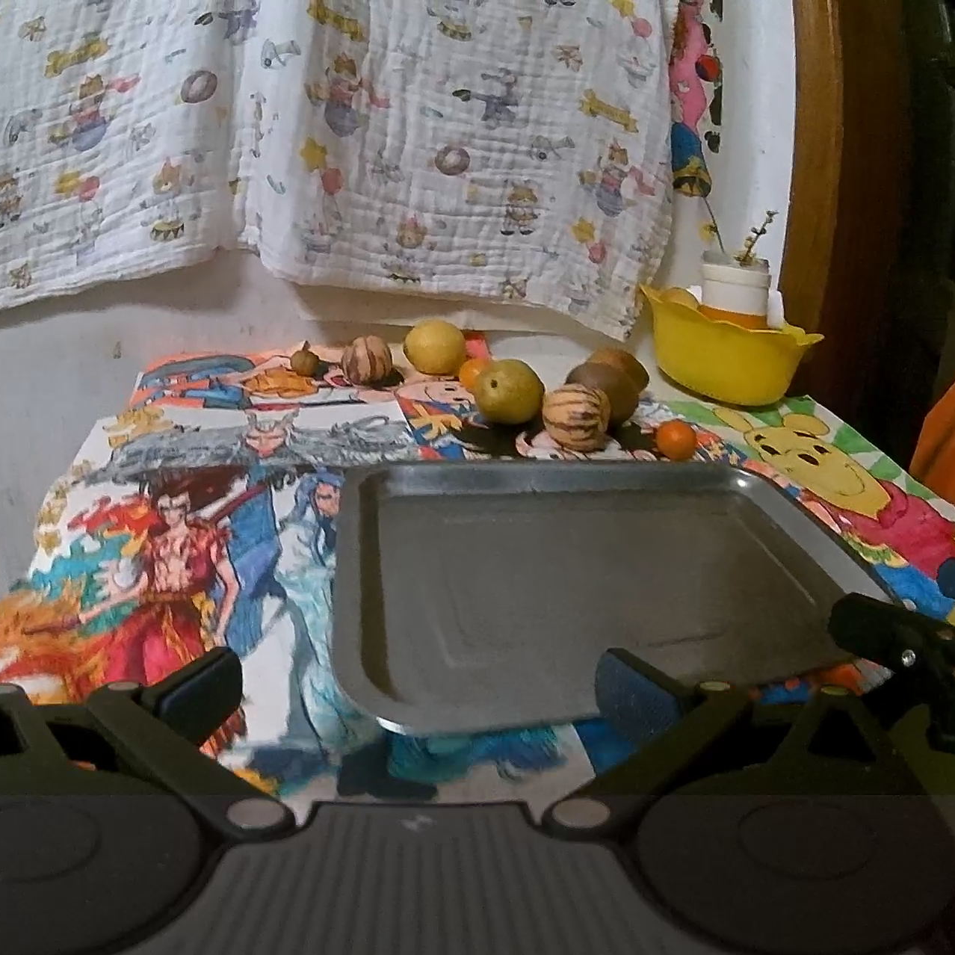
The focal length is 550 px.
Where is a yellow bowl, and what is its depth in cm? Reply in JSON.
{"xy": [726, 362], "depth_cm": 49.3}
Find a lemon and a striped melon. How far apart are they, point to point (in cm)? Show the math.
Lemon: pixel (436, 349), depth ≈ 52.6 cm
Striped melon: pixel (577, 412), depth ≈ 38.7 cm
Offset in the image plane ≈ 13.2 cm
Depth offset = 52.6 - 38.7 = 13.9 cm
Distance = √(offset in the image plane² + depth offset²) = √(13.2² + 13.9²) = 19.2 cm
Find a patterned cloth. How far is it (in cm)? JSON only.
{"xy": [440, 146], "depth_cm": 46.3}
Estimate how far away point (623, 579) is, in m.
0.276
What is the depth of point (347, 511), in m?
0.297
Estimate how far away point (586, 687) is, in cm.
21.4
